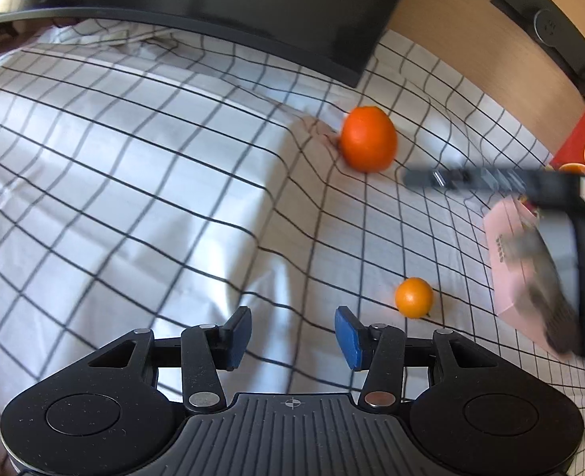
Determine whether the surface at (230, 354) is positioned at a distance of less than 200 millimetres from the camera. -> yes
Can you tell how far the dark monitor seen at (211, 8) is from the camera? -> roughly 256 millimetres
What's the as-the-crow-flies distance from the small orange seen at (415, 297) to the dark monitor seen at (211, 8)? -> roughly 367 millimetres
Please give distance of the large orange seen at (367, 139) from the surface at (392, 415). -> roughly 299 millimetres
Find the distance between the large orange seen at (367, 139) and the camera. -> roughly 309 millimetres
